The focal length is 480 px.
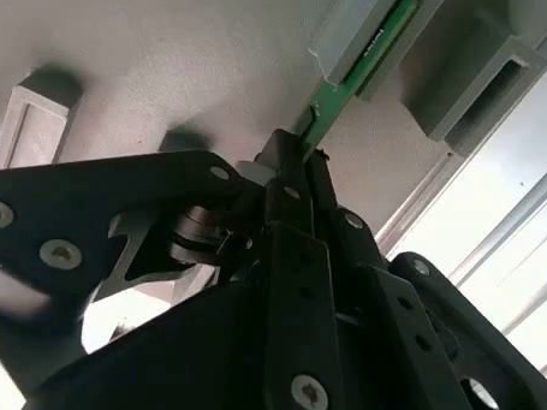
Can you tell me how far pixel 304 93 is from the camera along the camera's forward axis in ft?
0.510

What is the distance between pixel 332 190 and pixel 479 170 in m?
0.071

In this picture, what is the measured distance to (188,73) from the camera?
15.1 centimetres

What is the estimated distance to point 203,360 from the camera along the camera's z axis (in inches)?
2.83

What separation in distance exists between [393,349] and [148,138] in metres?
0.112

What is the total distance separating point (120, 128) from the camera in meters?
0.161

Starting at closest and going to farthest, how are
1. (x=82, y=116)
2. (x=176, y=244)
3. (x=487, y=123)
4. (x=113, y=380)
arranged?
(x=113, y=380) < (x=176, y=244) < (x=487, y=123) < (x=82, y=116)

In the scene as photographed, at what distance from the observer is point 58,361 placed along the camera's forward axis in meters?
0.070

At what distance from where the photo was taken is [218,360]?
73mm

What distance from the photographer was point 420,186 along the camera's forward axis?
18.1 centimetres

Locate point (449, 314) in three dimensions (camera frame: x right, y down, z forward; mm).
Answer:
(41, 26, 114)

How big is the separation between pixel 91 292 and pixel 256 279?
1.22 inches

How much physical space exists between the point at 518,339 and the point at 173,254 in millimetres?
194

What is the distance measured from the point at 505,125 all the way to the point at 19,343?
6.47 inches

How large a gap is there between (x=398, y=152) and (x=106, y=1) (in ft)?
0.352

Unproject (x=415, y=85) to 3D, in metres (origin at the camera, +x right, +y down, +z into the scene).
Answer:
(0.046, -0.039, 0.155)

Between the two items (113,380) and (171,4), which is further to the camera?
(171,4)

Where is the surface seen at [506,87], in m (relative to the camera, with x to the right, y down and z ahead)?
(0.065, -0.033, 0.132)

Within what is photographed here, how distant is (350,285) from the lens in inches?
4.28

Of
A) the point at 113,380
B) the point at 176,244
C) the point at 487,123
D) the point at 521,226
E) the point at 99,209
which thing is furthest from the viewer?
the point at 521,226

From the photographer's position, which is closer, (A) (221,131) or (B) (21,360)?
(B) (21,360)

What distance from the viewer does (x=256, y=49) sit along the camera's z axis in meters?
0.147

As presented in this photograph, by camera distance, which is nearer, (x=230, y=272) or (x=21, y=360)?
(x=21, y=360)
